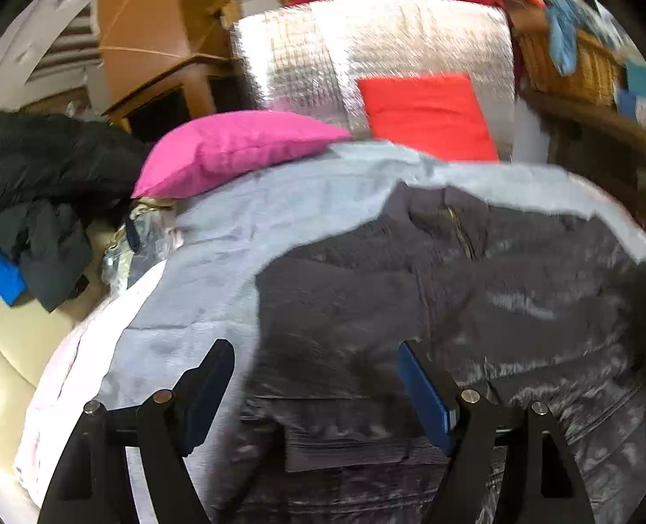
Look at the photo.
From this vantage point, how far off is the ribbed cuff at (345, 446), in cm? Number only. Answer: 13.3
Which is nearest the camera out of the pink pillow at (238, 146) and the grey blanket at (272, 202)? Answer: pink pillow
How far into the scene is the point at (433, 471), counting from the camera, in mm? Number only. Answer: 115
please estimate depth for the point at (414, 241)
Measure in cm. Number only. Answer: 31.3
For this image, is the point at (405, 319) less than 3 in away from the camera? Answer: no
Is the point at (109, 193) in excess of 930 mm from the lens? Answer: no
